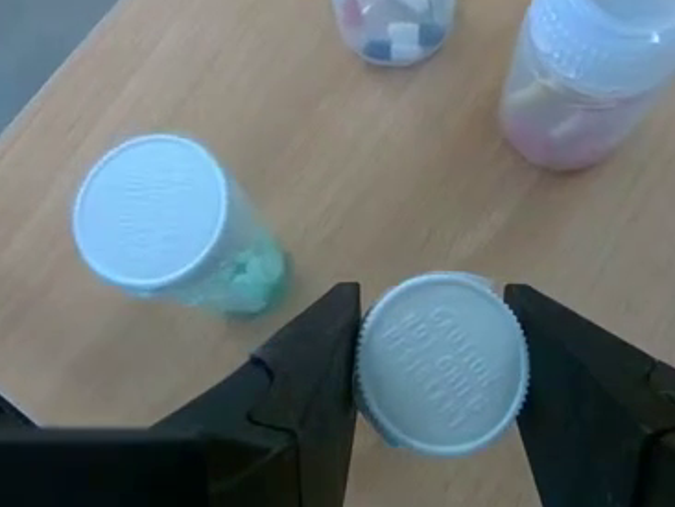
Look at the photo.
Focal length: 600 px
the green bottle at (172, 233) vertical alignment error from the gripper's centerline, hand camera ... Up: 1.8 cm
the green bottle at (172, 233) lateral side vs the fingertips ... Left
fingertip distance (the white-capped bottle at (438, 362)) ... 2.3 cm
